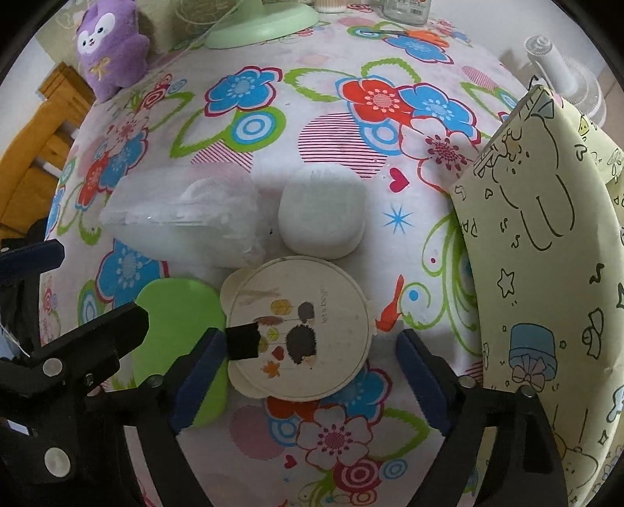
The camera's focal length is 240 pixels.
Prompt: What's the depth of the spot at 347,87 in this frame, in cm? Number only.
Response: 15.9

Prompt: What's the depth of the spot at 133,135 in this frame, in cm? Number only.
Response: 17.7

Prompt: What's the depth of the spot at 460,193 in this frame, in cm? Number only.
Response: 11.2

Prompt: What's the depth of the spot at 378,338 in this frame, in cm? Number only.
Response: 11.8

